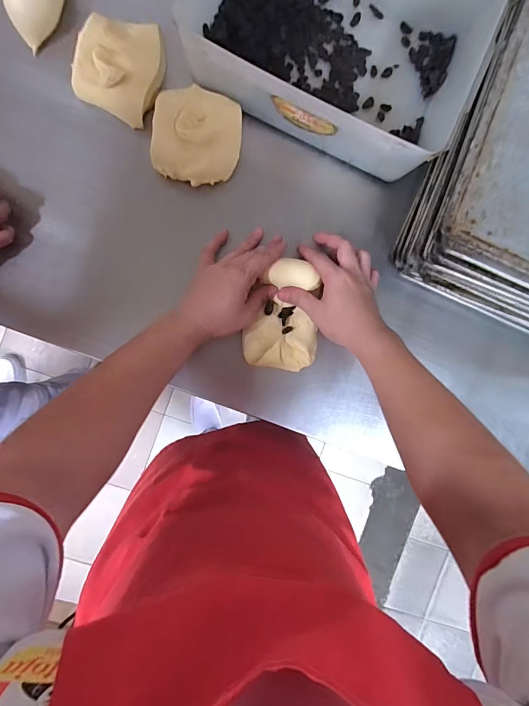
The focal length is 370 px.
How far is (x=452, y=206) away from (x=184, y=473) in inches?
18.62

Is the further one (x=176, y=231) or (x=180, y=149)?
(x=176, y=231)

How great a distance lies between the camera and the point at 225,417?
130.7cm

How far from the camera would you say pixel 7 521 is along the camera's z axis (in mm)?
233

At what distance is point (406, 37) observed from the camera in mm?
522

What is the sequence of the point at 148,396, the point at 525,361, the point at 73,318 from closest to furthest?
the point at 148,396 → the point at 73,318 → the point at 525,361

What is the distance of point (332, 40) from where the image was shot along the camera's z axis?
1.674 ft

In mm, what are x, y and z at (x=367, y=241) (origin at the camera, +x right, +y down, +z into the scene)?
(150, -162, 535)

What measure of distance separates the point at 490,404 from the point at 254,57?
0.60 metres

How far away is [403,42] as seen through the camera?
0.52 m

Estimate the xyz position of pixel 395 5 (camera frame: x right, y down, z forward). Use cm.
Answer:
(18.3, -48.4, 51.3)

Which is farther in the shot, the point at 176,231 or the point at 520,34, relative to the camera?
the point at 176,231

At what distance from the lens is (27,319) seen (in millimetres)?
490

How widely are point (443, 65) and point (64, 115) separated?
0.53m

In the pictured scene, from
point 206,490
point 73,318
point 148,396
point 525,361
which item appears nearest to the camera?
point 148,396

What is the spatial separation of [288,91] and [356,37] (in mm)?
194

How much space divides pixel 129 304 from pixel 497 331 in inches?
21.73

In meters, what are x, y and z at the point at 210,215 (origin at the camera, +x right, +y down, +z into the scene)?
(-0.083, -0.210, 0.566)

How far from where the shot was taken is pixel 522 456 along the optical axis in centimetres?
58.4

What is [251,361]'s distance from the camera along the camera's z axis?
1.638 feet

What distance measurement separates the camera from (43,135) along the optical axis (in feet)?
1.60

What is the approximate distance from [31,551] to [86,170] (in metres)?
0.47

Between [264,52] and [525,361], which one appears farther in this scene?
[525,361]
